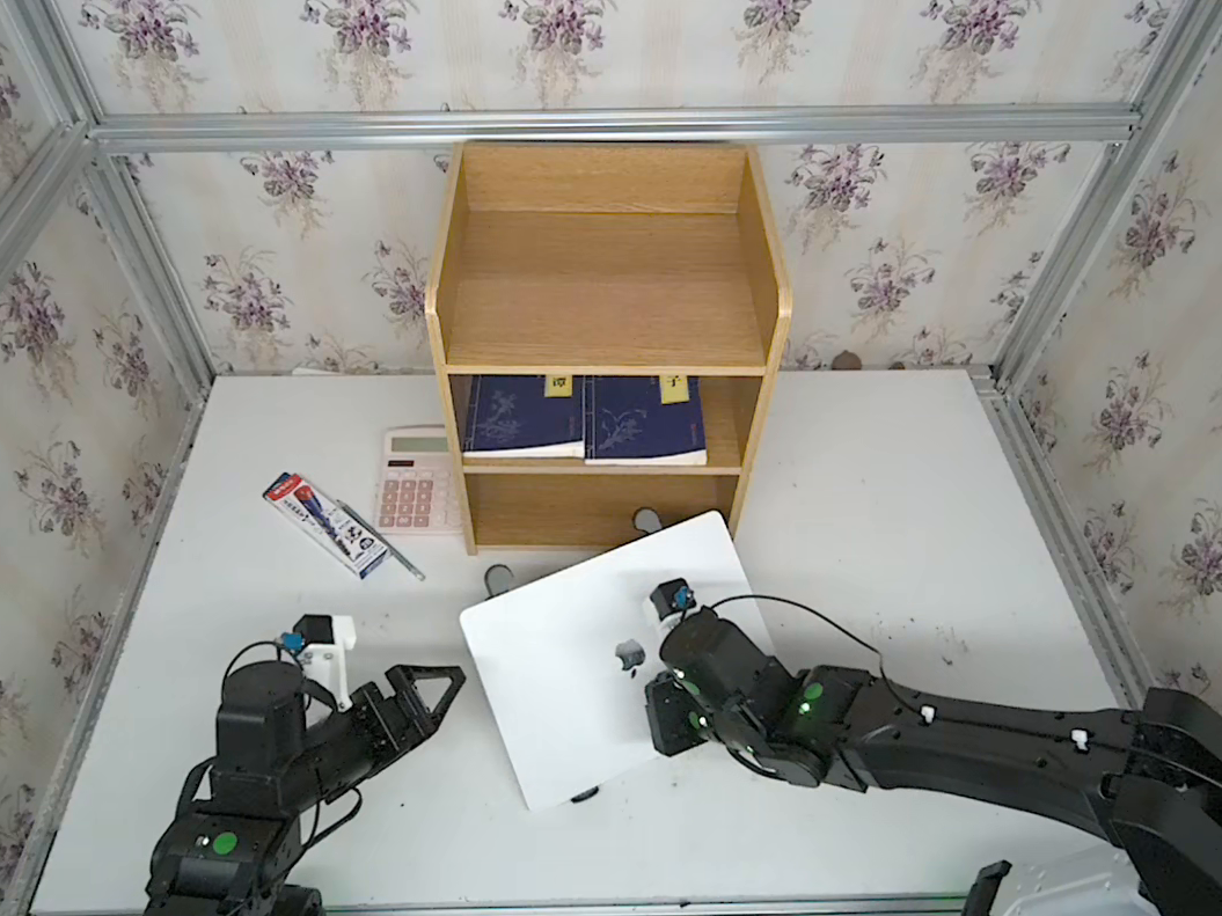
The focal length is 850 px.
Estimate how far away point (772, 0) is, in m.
0.900
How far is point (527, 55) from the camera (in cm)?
93.6
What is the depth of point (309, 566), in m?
1.039
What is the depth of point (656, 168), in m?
0.903
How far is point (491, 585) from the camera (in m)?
0.869
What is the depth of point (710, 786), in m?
0.865
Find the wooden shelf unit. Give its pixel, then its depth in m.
(609, 320), 0.835 m
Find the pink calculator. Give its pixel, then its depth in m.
(417, 495), 1.067 m
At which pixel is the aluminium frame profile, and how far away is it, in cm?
(88, 137), 94.1 cm
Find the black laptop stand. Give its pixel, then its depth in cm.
(498, 579), 87.0 cm
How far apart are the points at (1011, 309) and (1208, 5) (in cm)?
42.8
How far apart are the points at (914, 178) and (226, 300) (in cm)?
92.7
